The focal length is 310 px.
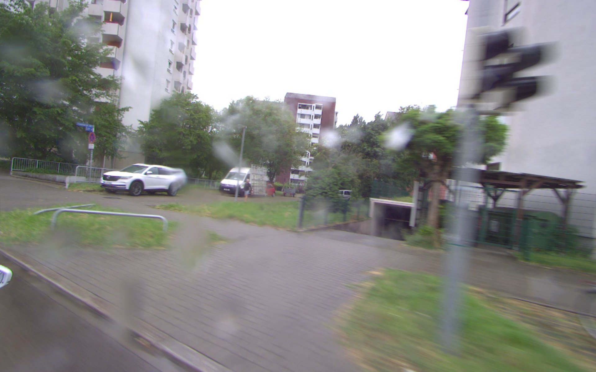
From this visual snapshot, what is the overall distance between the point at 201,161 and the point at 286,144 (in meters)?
14.0

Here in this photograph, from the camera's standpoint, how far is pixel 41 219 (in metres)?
6.51

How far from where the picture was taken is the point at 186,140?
119 ft

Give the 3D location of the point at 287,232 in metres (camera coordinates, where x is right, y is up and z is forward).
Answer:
(-0.37, -1.14, 9.48)

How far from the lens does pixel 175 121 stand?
36323mm

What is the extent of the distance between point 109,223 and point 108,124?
24.9 m

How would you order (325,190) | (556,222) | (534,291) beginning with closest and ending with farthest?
(534,291) < (556,222) < (325,190)

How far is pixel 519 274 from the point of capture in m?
6.71

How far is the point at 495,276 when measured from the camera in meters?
6.26

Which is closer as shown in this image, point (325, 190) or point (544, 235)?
point (544, 235)

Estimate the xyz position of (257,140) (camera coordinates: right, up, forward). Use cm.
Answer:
(-464, 579, 3422)

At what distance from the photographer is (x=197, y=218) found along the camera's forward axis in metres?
10.4

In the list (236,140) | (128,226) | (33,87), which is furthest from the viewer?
(236,140)

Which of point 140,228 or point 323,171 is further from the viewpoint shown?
point 323,171

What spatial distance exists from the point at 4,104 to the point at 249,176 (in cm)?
1819

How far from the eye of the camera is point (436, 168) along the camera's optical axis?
9.56 metres

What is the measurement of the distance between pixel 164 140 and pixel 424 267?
1430 inches

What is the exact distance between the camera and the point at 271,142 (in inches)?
1256

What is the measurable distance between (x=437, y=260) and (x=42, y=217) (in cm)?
907

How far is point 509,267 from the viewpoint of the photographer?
7.61 m

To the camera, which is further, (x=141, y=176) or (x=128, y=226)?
(x=141, y=176)

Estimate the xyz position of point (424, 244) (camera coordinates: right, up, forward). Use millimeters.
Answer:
(3740, -1447, 9151)

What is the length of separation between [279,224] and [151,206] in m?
6.59
